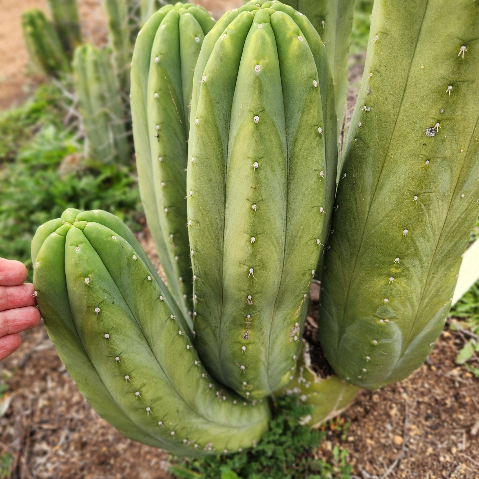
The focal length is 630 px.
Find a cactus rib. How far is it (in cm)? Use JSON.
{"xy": [257, 191], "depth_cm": 42.3}
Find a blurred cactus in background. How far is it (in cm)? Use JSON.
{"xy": [100, 105], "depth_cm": 99.2}
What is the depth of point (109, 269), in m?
0.43
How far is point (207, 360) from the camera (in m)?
0.53
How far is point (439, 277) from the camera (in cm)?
47.4
